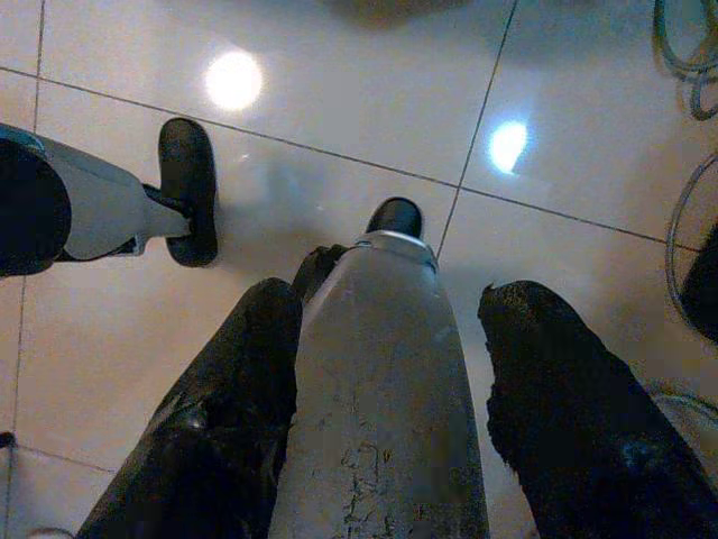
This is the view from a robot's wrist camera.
When pixel (172, 165) and pixel (591, 518) are compared by distance to the camera, the closer is pixel (591, 518).
Looking through the camera, pixel (660, 378) is about 60cm away.
The straight-line distance between pixel (172, 165) and pixel (660, 378) is 70cm.
The estimated distance from pixel (465, 229) to pixel (172, 224) is 36cm.
Measured from the camera, pixel (465, 229) is 59cm away.
Measured in 3D, the distance from pixel (591, 518) to pixel (240, 301) is 7cm.
Of the pair pixel (172, 224) and pixel (240, 301), the one farther out is pixel (172, 224).
Pixel (410, 100) is at a depth of 56cm.
